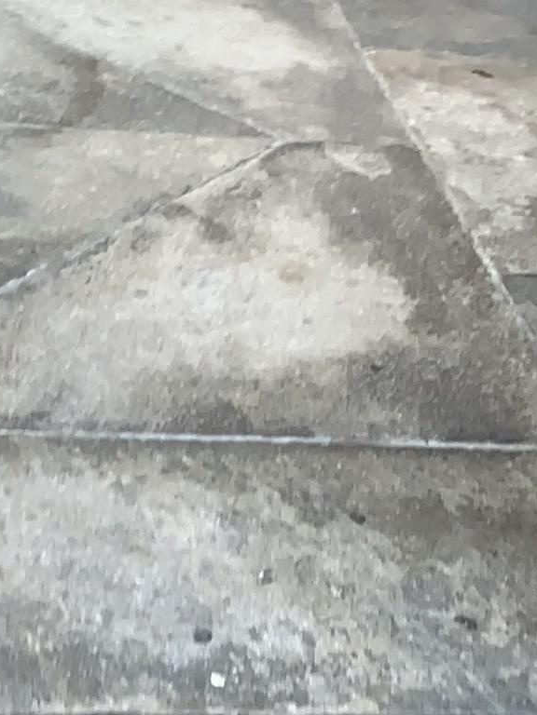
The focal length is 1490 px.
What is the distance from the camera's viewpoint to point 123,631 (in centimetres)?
185

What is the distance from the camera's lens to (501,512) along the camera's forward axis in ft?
7.09

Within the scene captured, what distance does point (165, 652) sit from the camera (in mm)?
1832

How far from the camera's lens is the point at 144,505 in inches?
80.7

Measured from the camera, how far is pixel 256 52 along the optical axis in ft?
11.1

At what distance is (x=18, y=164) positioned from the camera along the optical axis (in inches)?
109

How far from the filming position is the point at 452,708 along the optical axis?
1.84 metres

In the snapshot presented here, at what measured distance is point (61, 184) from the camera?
274 cm
